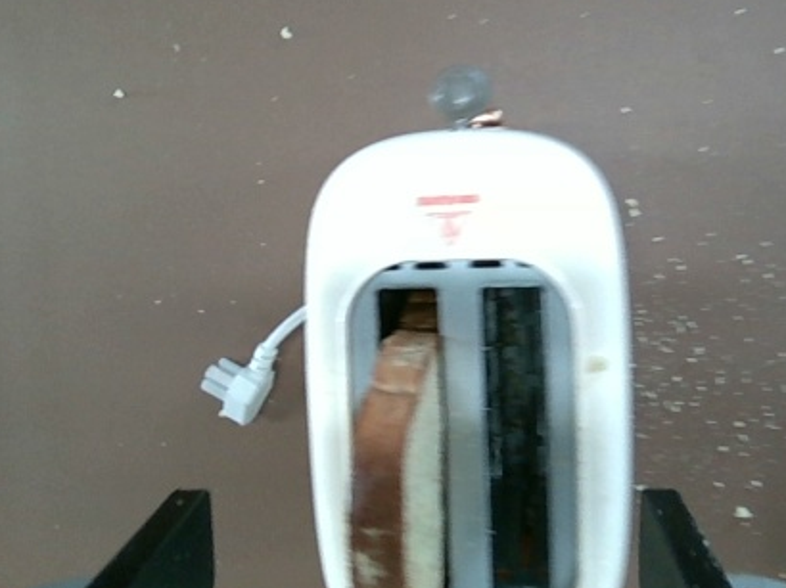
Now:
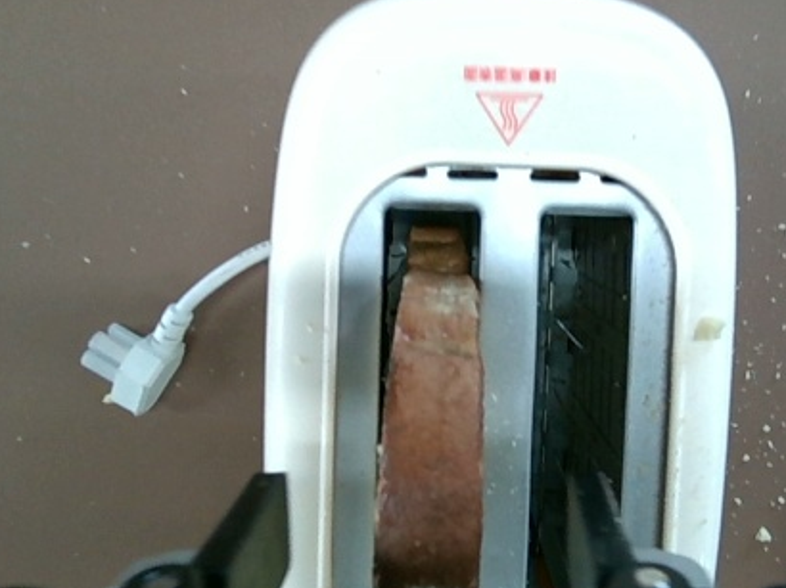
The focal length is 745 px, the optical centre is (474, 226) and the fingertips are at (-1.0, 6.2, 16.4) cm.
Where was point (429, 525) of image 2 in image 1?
[372, 495]
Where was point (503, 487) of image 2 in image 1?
[467, 475]
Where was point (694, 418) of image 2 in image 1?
[593, 426]
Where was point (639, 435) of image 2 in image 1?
[557, 439]
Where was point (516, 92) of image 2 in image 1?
[453, 211]
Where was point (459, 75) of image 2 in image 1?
[414, 203]
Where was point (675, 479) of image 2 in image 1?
[580, 469]
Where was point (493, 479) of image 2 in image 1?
[459, 470]
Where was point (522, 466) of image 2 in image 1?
[477, 461]
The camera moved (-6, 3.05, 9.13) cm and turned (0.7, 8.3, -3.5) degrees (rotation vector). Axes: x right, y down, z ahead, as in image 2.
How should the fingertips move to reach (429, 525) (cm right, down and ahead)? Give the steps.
In image 1: (372, 495)
Lens distortion: small
With the camera's turn undone = (372, 495) rotated by (-0.7, -8.3, 3.5) degrees = (241, 504)
Disparity in x = 241 - 429 = -188 px
Pixels from centre = 241 - 474 = -233 px
Depth = (focal length * move right - pixels from centre * move ahead) / disparity = (745 * (-6) - (-233) * 9.13) / (-188) = (-4470 - (-2127.29)) / (-188) = -2342.71 / (-188) = 12.5 cm
Right of the camera = (x - centre x) * depth / focal length = (429 - 474) * 12.5 / 745 = -0.8 cm
Down from the camera = (y - centre y) * depth / focal length = (525 - 226) * 12.5 / 745 = 5.0 cm
From the fingertips = (right, down, depth) - fingertips = (-0.8, 5.0, 12.5) - (-1.0, 6.2, 16.4) = (0.2, -1.2, -3.9) cm
Between the fingers? maybe
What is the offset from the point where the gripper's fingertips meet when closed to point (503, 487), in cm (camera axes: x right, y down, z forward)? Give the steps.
In image 1: (467, 475)
Lens distortion: small
With the camera's turn undone = (467, 475) rotated by (-0.7, -8.3, 3.5) degrees = (342, 484)
Disparity in x = 342 - 503 = -161 px
Pixels from centre = 342 - 474 = -132 px
Depth = (focal length * move right - pixels from centre * move ahead) / disparity = (745 * (-6) - (-132) * 9.13) / (-161) = (-4470 - (-1205.16)) / (-161) = -3264.84 / (-161) = 20.3 cm
Right of the camera = (x - centre x) * depth / focal length = (503 - 474) * 20.3 / 745 = 0.8 cm
Down from the camera = (y - centre y) * depth / focal length = (487 - 226) * 20.3 / 745 = 7.1 cm
From the fingertips = (right, down, depth) - fingertips = (0.8, 7.1, 20.3) - (-1.0, 6.2, 16.4) = (1.8, 0.9, 3.9) cm
Between the fingers? no
